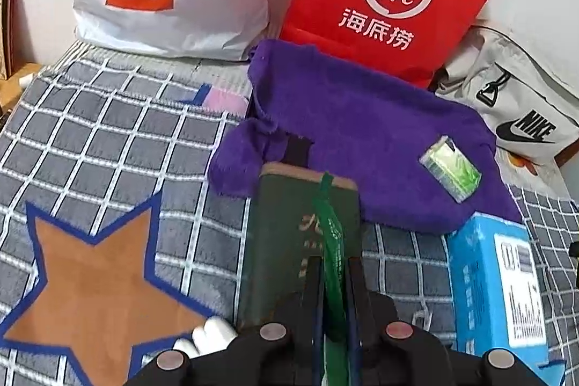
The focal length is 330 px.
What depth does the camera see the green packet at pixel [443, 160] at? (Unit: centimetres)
roughly 38.5 centimetres
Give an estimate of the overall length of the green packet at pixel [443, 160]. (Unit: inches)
roughly 3.0 inches
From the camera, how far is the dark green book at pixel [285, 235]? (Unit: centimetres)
roughly 21.4 centimetres
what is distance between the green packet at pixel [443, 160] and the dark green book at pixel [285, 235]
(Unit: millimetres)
roughly 247 millimetres
